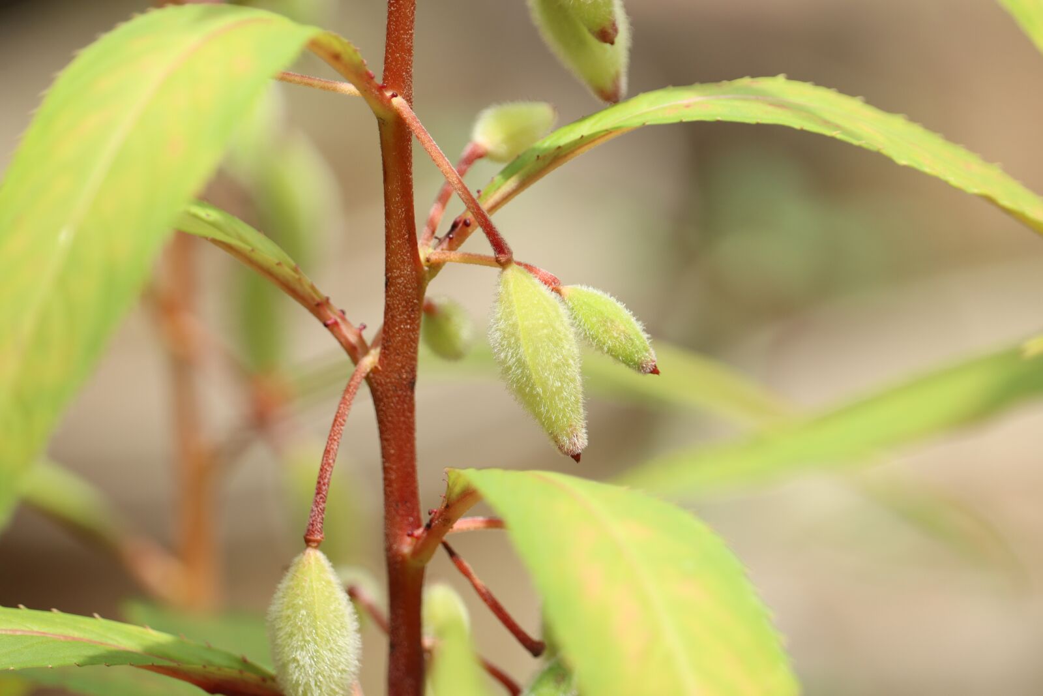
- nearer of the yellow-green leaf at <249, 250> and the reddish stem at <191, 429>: yellow-green leaf
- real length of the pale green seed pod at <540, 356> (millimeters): 15
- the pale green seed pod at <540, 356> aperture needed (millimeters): 6
